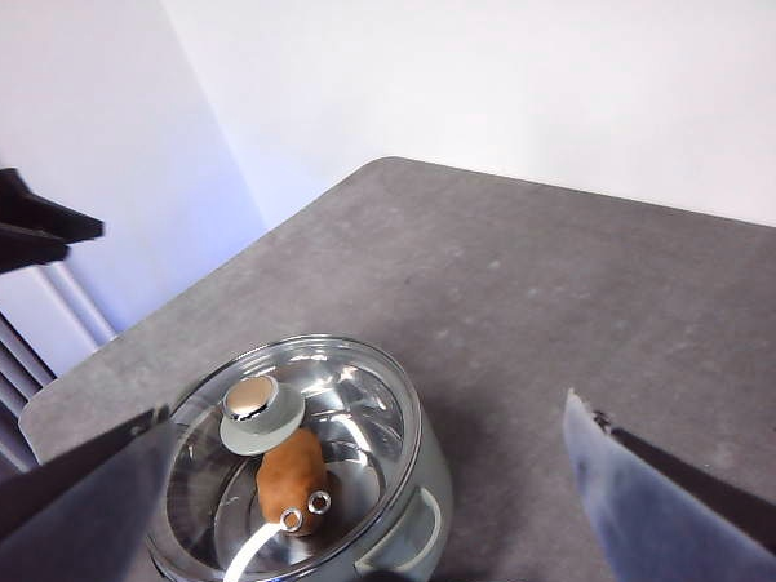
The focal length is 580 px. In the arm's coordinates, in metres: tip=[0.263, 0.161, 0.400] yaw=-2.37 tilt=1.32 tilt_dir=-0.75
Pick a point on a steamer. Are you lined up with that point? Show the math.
Steamer: at (395, 518)
Spot straight below the gripper: below the picture
Offset right in the picture ≈ -0.035 m
Offset up in the picture ≈ 0.153 m
Picture right, in the arm's axes = (cos(yaw), sin(yaw)) = (cos(-2.37), sin(-2.37)) = (-0.717, -0.697)
Picture up, in the arm's axes = (-sin(yaw), cos(yaw)) = (0.697, -0.717)
Move = offset right · picture right + offset up · picture up = -0.035 · (-0.717, -0.697) + 0.153 · (0.697, -0.717) = (0.132, -0.085) m
Goal = tip + move = (0.263, 0.161) + (0.132, -0.085) = (0.395, 0.076) m
Length of the move = √(0.132² + (-0.085)²) = 0.157 m
Lined up (within 0.02 m)? 0.157 ≥ 0.02, so no
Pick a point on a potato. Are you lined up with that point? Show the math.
Potato: at (292, 474)
Spot straight below the gripper: below the picture
Offset right in the picture ≈ -0.123 m
Offset up in the picture ≈ 0.218 m
Picture right, in the arm's axes = (cos(yaw), sin(yaw)) = (cos(-2.37), sin(-2.37)) = (-0.717, -0.697)
Picture up, in the arm's axes = (-sin(yaw), cos(yaw)) = (0.697, -0.717)
Move = offset right · picture right + offset up · picture up = -0.123 · (-0.717, -0.697) + 0.218 · (0.697, -0.717) = (0.240, -0.071) m
Goal = tip + move = (0.263, 0.161) + (0.240, -0.071) = (0.503, 0.090) m
Length of the move = √(0.240² + (-0.071)²) = 0.250 m
Lined up (within 0.02 m)? 0.250 ≥ 0.02, so no
